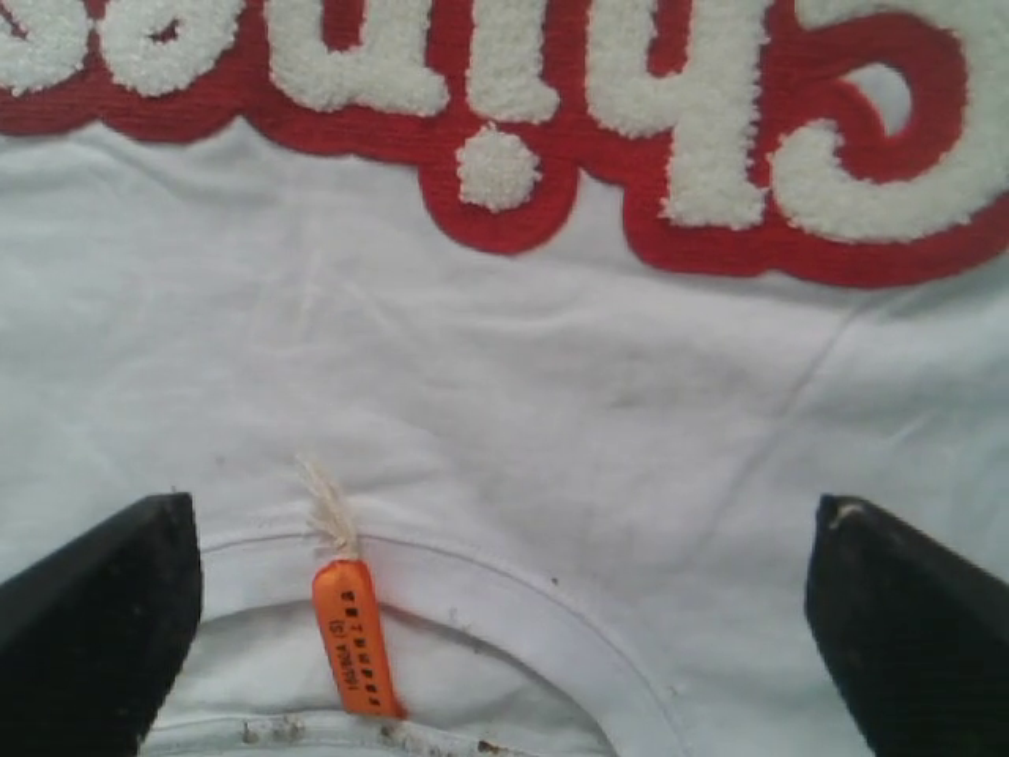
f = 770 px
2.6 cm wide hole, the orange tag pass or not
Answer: Yep.
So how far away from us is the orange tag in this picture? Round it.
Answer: 19 cm.
